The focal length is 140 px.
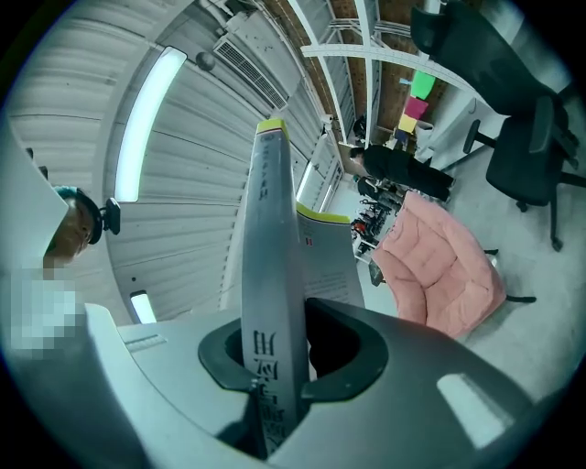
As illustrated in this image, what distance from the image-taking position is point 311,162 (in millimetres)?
2922

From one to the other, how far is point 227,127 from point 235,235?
5.549ft

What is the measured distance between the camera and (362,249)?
440.3 cm

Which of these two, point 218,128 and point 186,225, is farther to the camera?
point 186,225

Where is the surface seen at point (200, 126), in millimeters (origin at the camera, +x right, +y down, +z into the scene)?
(-1046, -1172, 1127)

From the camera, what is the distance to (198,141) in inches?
47.43

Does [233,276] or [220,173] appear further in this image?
[233,276]

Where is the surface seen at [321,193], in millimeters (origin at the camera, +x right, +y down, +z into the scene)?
(1126, -1588, 5481)

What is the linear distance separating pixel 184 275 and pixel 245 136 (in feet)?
7.658

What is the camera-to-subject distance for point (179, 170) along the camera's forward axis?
119.7 centimetres

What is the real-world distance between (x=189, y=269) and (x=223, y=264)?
2.387 feet

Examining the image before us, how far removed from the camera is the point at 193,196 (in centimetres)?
149.2

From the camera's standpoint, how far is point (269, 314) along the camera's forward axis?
0.183 ft

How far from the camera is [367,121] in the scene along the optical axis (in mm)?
1400

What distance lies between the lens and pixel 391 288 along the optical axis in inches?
33.19

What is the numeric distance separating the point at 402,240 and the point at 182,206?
7.461 feet

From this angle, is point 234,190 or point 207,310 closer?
point 234,190

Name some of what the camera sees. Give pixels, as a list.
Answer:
- book (270, 238)
- armchair (440, 266)
